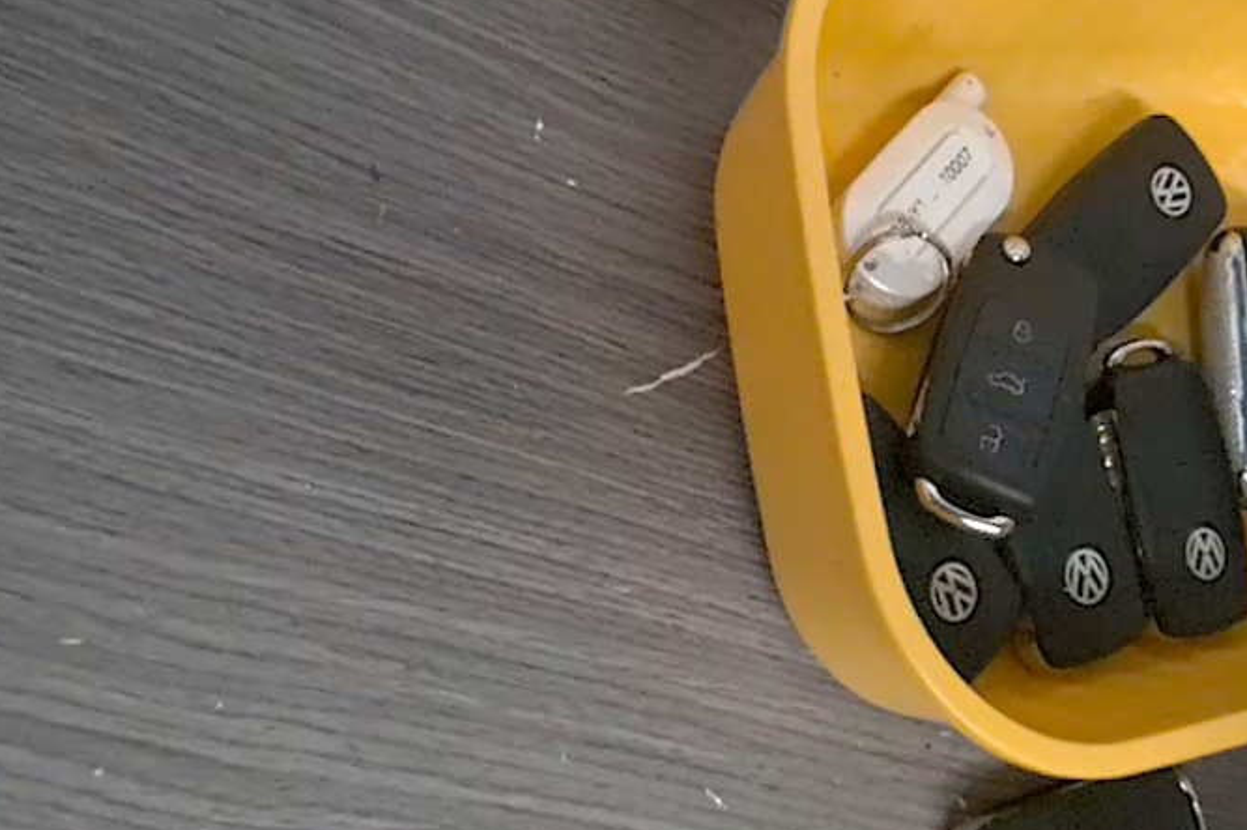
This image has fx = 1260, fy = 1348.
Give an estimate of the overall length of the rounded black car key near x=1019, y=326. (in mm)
Best guess, 65 millimeters.
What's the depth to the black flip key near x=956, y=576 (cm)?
It's roughly 27.6 centimeters from the lens.
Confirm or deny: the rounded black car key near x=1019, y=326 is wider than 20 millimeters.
Yes
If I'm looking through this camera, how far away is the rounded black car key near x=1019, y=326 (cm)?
About 28.0 centimeters.
